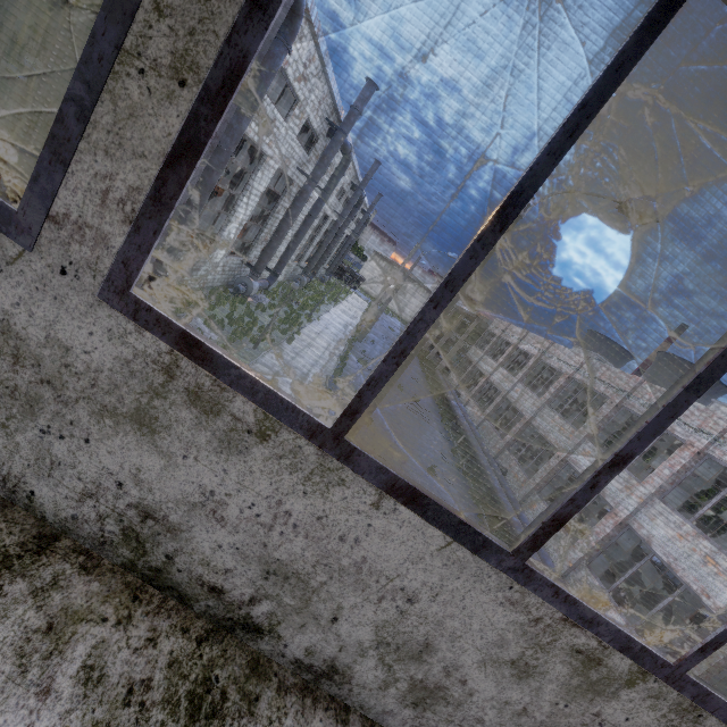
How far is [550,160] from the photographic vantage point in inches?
34.8

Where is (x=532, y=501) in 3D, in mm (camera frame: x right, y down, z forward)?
(8172, 6686, 17609)

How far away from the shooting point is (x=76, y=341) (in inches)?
42.0

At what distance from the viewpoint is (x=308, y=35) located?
42.0ft

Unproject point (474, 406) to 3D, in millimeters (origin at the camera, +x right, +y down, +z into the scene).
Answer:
(9045, 3479, 29688)

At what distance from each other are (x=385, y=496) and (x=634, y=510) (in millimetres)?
15885

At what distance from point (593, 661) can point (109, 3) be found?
7.71ft

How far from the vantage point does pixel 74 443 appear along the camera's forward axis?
1.15m

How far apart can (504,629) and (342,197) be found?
3531 cm

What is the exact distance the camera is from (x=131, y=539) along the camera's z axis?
1.23 metres

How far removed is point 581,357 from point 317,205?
60.9 feet

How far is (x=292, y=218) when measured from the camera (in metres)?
20.0

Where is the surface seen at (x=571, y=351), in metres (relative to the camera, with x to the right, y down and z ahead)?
(12.92, -0.74, 22.53)

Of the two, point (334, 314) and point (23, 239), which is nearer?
point (23, 239)

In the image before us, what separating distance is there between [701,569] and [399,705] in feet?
45.5

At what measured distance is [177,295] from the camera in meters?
15.4

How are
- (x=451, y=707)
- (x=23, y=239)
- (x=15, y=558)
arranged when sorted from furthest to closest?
(x=451, y=707) → (x=15, y=558) → (x=23, y=239)

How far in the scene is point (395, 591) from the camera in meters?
1.22

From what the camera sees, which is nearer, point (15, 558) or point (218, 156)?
point (15, 558)

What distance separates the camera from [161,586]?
1.27 metres

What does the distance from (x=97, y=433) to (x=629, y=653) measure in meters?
1.90

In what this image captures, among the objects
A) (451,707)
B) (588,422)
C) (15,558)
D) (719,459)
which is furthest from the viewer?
(588,422)
